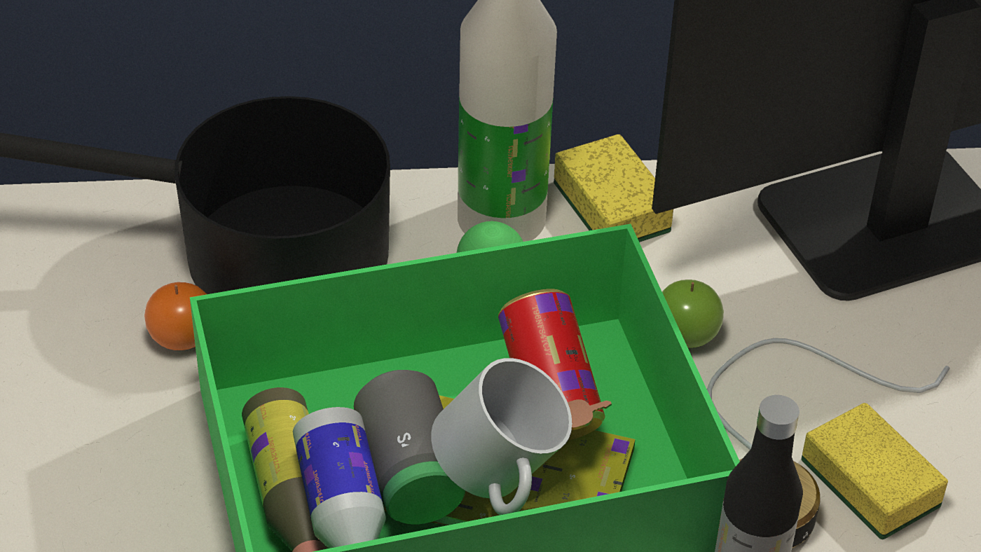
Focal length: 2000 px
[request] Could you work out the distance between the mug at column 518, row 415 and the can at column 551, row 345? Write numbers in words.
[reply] Seven centimetres
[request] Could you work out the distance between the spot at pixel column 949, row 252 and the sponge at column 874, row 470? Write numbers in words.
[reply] Thirty-two centimetres
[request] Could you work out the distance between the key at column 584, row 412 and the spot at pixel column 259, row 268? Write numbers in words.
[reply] Thirty-four centimetres
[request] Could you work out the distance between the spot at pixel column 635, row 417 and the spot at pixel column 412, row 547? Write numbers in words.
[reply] Thirty-two centimetres
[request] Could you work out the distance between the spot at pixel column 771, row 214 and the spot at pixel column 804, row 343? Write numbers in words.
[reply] Seventeen centimetres
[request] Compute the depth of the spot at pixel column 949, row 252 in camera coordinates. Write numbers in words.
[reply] One hundred ninety-five centimetres
